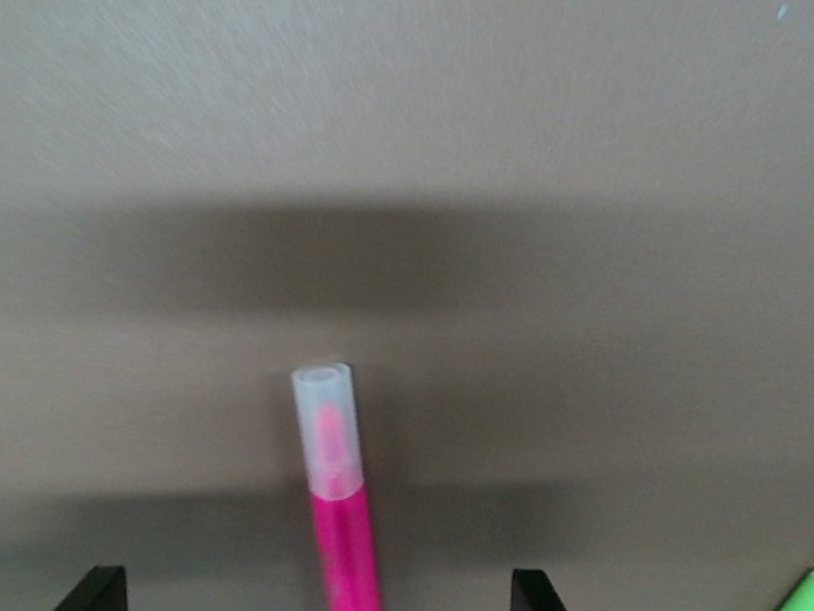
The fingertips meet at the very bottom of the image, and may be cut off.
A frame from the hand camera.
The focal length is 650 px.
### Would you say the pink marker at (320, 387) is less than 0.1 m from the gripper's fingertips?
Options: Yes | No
Yes

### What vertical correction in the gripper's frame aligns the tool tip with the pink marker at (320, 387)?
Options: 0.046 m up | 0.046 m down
0.046 m up

